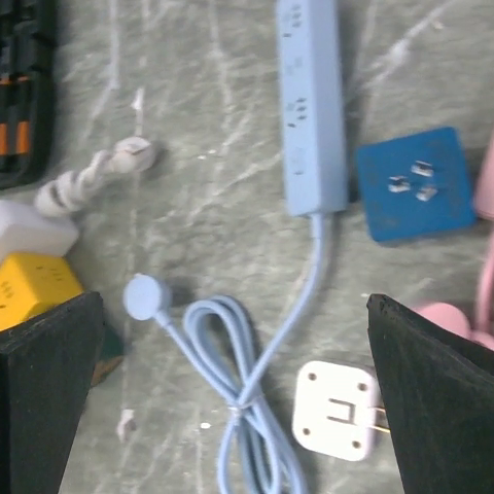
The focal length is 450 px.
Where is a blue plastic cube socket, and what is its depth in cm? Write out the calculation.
Pixel: (414, 180)
Endpoints: (361, 196), (467, 174)
Size in the image = sqrt((467 - 361)^2 + (196 - 174)^2) = 108 px
True size ≈ 6.0 cm
Depth = focal length * true size / size in the image = 450 * 6.0 / 108 = 25.0 cm
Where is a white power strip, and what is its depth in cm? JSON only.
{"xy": [13, 231], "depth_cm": 37.6}
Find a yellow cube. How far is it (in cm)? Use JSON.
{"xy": [32, 285], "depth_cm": 37.3}
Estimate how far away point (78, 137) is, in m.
0.446
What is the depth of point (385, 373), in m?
0.128
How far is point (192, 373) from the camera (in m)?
0.380
